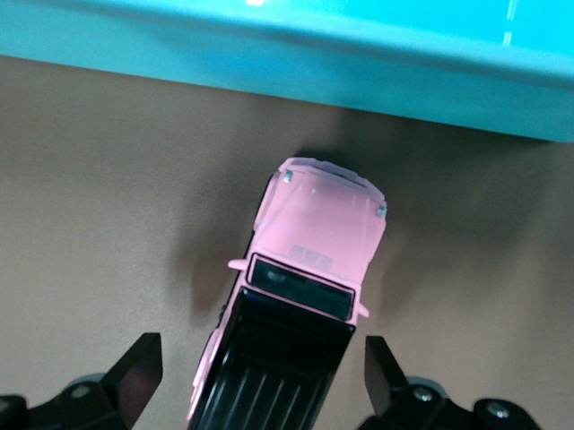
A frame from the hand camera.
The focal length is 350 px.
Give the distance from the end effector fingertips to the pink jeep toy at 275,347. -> 45 mm
